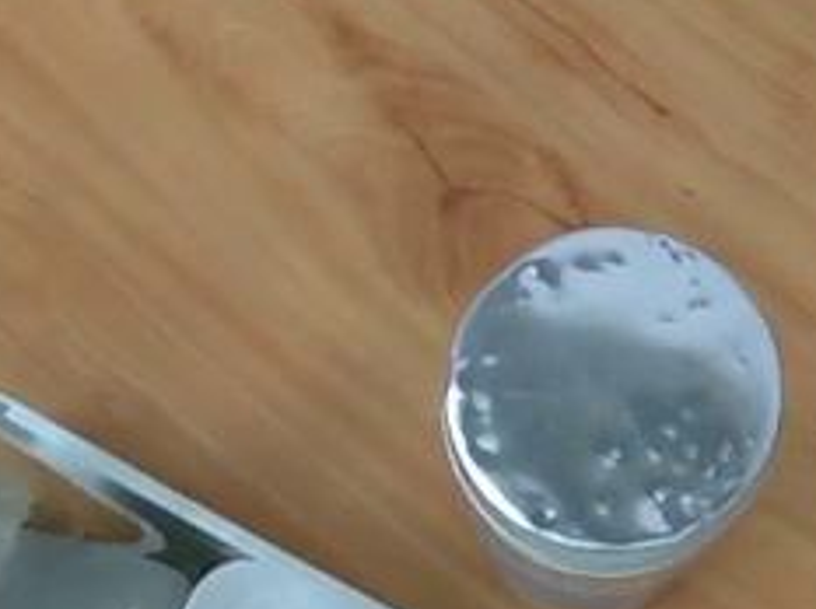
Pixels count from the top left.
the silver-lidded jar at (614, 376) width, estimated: 5.8 centimetres
